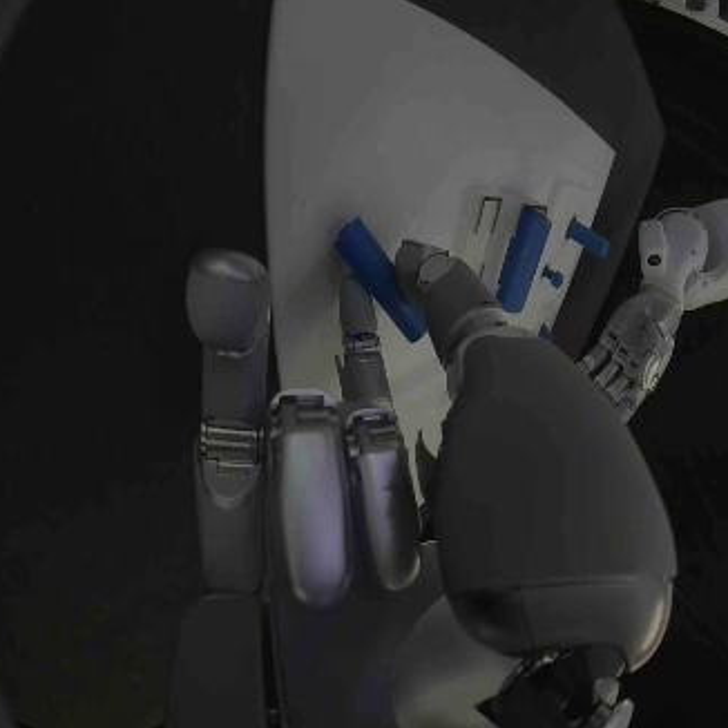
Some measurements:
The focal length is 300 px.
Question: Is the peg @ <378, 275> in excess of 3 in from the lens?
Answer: Yep.

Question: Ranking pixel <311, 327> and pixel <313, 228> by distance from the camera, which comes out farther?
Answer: pixel <311, 327>

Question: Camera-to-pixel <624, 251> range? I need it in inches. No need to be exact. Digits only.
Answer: 19

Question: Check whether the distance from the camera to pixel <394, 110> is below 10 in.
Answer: Yep.

